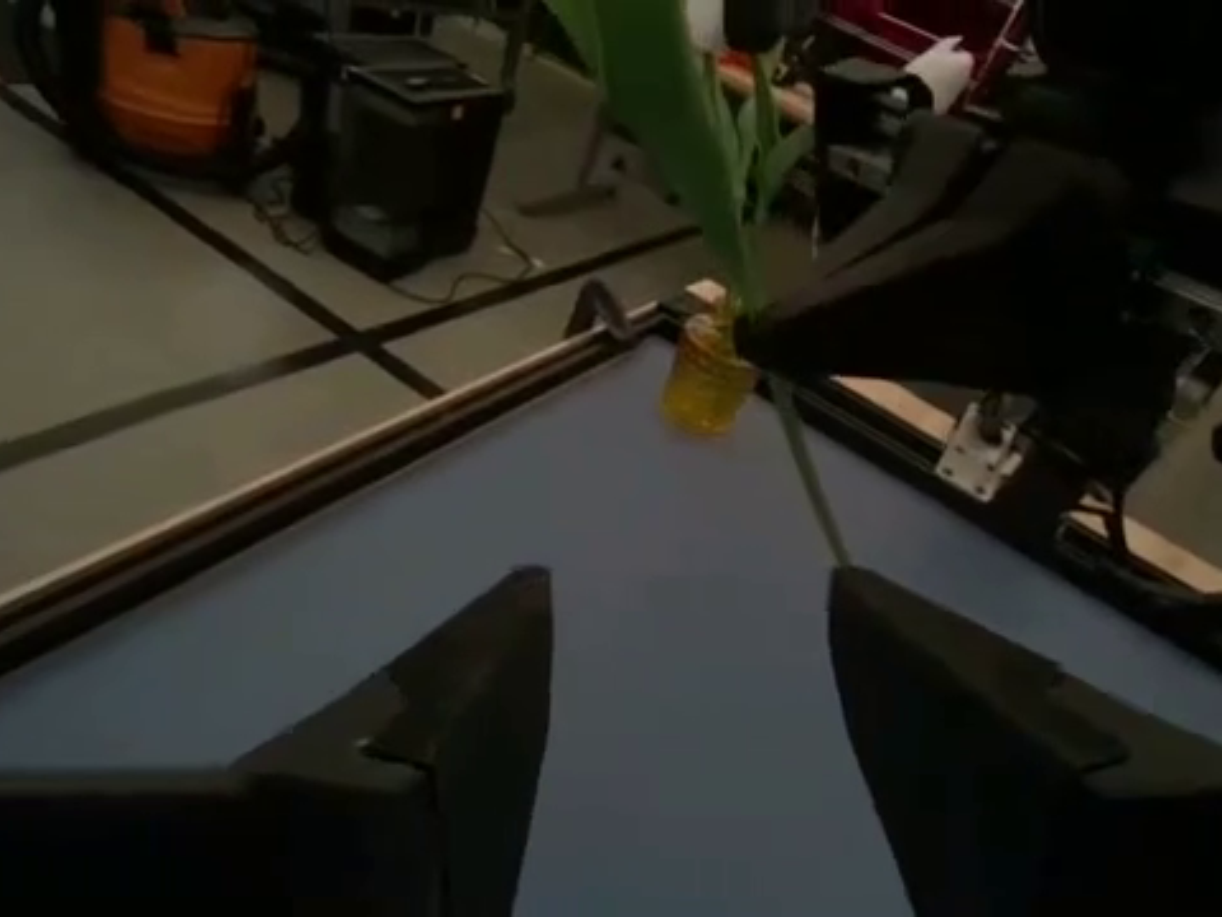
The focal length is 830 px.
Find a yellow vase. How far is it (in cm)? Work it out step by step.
Location: (711, 378)
Edges: (697, 434), (730, 316)
Apparent size = sqrt((730 - 697)**2 + (434 - 316)**2) = 123 px
True size ~ 9.7 cm
Distance from the camera = focal length * true size / apparent size = 830 * 9.7 / 123 = 65.5 cm
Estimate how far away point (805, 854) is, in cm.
39.6
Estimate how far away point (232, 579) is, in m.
0.42
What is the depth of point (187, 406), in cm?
176.3
